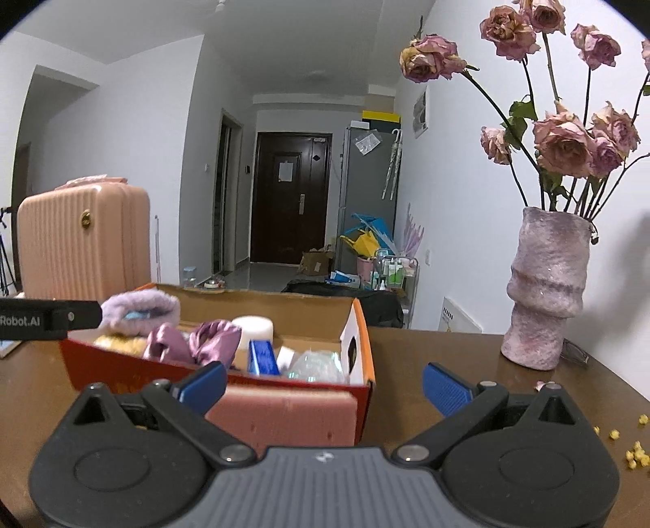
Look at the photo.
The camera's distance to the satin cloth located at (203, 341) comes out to 29 centimeters.
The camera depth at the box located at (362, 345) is 29 centimeters.
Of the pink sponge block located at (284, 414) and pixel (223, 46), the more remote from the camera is pixel (223, 46).
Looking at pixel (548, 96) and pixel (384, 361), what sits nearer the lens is pixel (384, 361).
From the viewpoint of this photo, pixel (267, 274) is 407 centimeters away.
